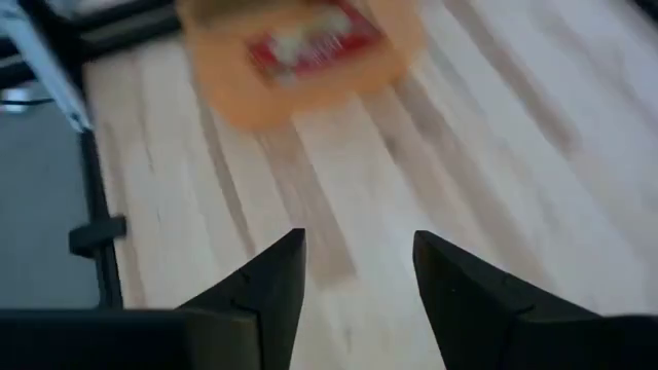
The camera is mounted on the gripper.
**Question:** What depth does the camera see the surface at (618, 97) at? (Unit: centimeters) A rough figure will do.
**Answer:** 40 centimetres

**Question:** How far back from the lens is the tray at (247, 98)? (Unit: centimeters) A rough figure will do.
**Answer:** 38 centimetres

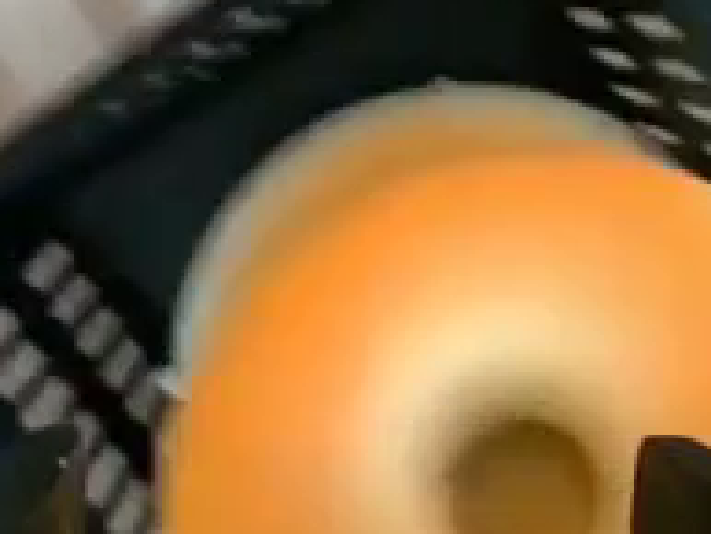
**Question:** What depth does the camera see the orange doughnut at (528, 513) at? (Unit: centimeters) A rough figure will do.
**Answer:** 12 centimetres

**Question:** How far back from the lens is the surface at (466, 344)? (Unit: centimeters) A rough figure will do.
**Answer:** 12 centimetres

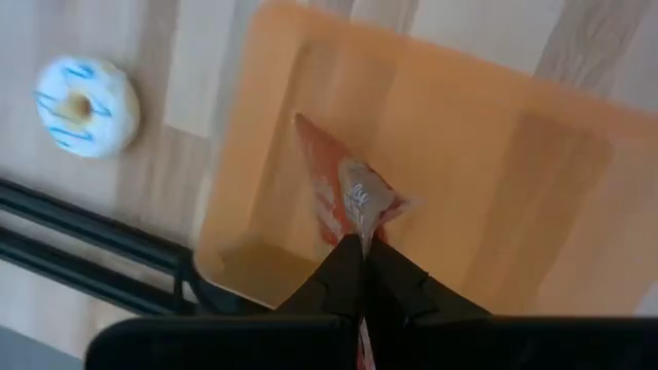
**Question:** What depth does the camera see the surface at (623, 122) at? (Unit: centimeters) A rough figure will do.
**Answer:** 22 centimetres

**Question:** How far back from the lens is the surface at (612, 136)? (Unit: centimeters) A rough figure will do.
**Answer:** 22 centimetres

